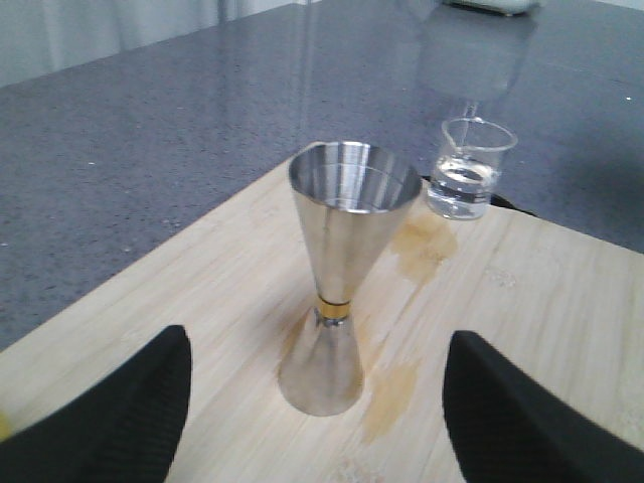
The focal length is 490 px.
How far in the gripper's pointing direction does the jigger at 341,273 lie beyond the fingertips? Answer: around 6.6 centimeters
